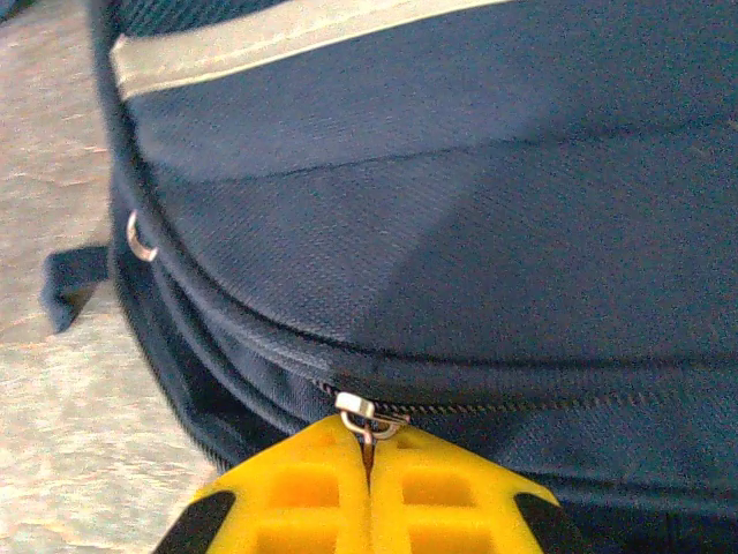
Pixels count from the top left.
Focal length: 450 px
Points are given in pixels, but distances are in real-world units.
1. dist point (74,164) to point (345,504)?
Around 284 mm
2. Report the depth value at point (74,164).
Around 264 mm
3. Find the depth of point (345,504).
Around 61 mm
4. Compare the depth of point (54,494) and point (16,236); which is closer to the camera?
Point (54,494)
5. I need to know: is point (55,268) over 320 mm from the camera?
No
6. I need to know if point (1,234) is closer than 400 mm to the camera.
Yes
7. Quick one: depth of point (37,381)?
Around 243 mm
8. Work out how far point (16,236) is from point (54,494).
Around 151 mm
